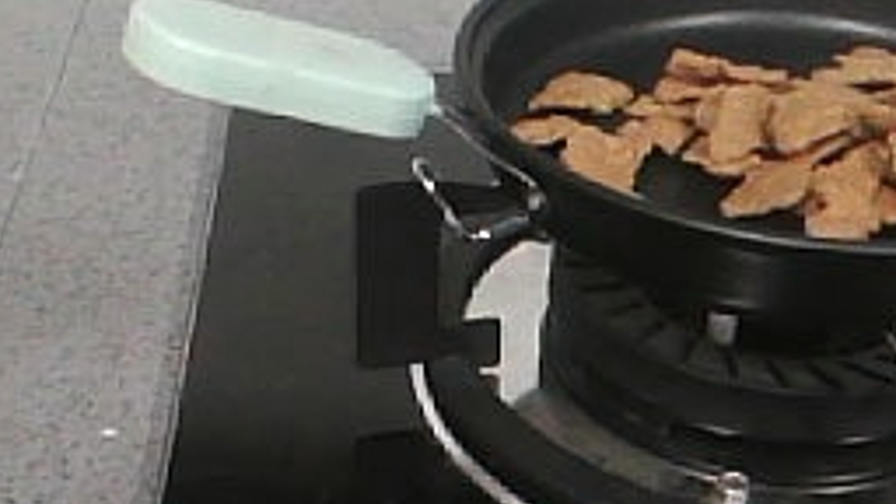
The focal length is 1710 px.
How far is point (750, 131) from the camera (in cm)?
39.0
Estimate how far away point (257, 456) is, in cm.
41.6
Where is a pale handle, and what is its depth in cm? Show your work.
Pixel: (204, 47)
Opposite edges: (128, 31), (431, 101)
Span in pixels = √((431 − 128)² + (101 − 31)²) = 311 px
True span ≈ 6.2 cm
Distance = focal length × true span / span in pixels = 1710 × 6.2 / 311 = 34.1 cm
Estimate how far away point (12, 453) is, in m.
0.42
